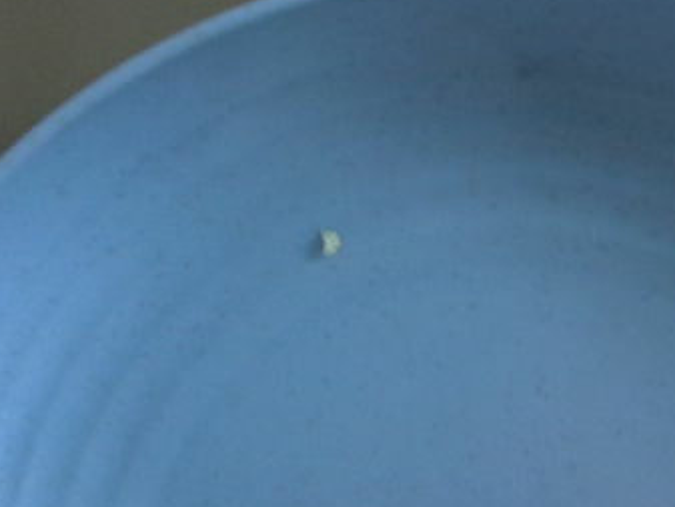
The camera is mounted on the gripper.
More than 100mm between the camera and pixel (149, 161)? (yes/no)
yes
Depth to pixel (655, 179), please. Give it in mm. Leave out the unit.
147
Quick one: depth of pixel (53, 483), in mm? Leave out the unit.
166
Could you estimate how far pixel (225, 299) is from the camera, in mm? Leave out the unit.
163
Let me know the depth of pixel (87, 239). Give it in mm. Leave out the unit.
152
Need depth of pixel (39, 375) from the camera. Give it in mm. Leave out the unit.
160
